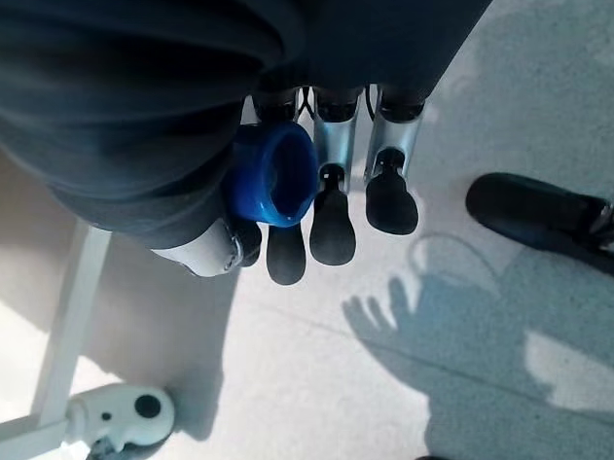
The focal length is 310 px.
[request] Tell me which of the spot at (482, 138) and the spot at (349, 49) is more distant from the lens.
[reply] The spot at (482, 138)
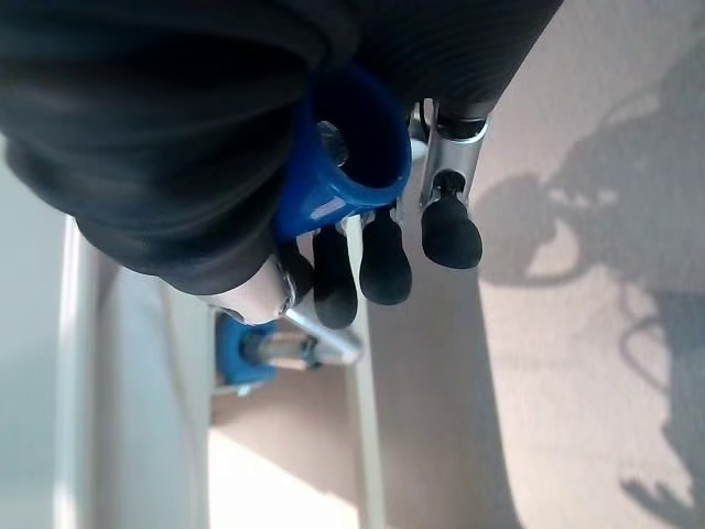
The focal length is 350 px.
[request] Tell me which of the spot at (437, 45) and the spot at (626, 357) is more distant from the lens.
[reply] The spot at (626, 357)
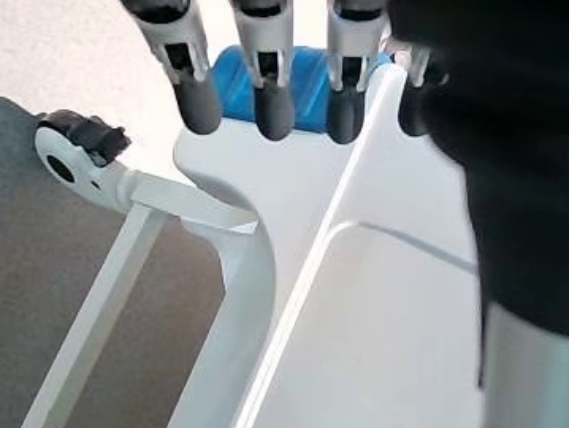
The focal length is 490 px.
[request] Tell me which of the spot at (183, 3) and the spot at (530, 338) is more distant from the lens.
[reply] The spot at (183, 3)
